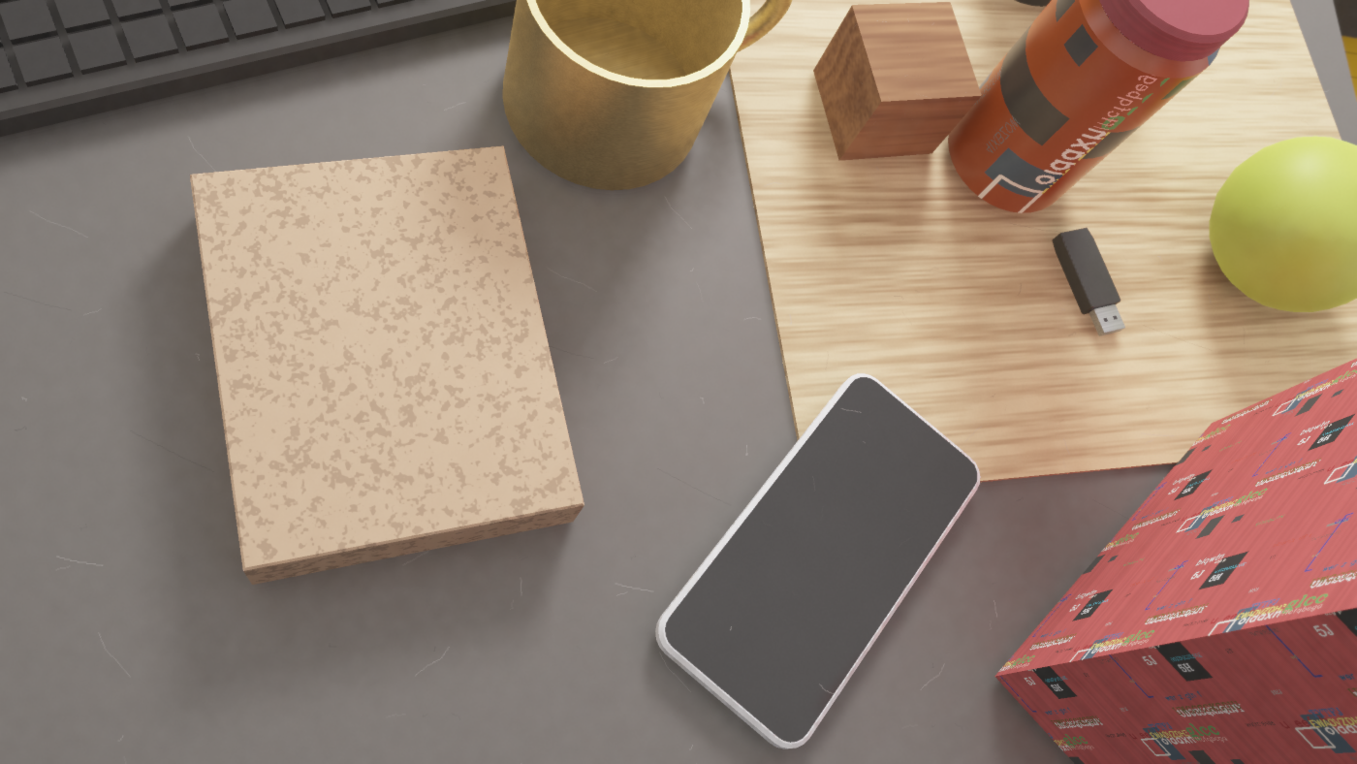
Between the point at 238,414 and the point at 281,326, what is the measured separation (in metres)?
0.035

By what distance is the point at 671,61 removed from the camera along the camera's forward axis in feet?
1.633

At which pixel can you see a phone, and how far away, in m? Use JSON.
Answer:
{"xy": [819, 561], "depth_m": 0.431}

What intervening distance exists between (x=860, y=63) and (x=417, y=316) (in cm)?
21.6

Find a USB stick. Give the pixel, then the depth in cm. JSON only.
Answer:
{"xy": [1089, 279], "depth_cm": 50.7}

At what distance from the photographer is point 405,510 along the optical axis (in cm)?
38.3

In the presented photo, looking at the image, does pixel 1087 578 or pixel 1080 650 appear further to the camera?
pixel 1087 578

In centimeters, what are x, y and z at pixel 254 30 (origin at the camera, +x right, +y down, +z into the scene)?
(-16.6, -13.7, 44.0)

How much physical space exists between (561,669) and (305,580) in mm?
96

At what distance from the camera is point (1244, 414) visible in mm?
479

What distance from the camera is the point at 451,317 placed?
1.346ft

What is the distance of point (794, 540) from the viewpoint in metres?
0.432

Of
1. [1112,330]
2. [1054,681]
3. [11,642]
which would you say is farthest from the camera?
[1112,330]

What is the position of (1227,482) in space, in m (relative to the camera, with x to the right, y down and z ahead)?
(0.207, 0.038, 0.424)

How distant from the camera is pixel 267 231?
0.405 metres

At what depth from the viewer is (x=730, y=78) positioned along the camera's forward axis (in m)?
0.510

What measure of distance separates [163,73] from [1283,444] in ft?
1.445

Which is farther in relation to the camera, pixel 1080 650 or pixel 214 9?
pixel 214 9

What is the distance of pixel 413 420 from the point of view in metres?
0.394
